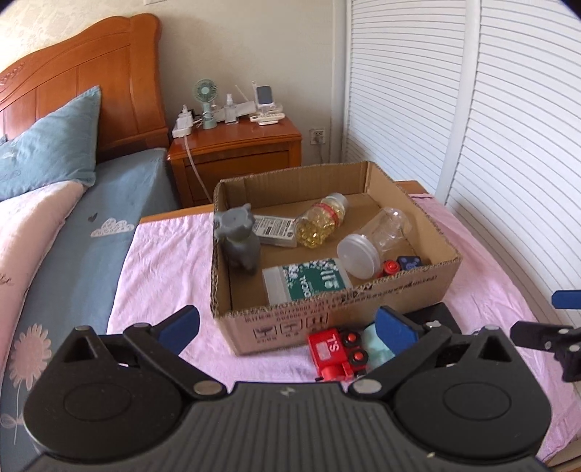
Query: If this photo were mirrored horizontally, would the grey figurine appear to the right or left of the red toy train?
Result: Right.
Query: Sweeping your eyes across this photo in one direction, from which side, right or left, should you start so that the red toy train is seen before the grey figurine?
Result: Right.
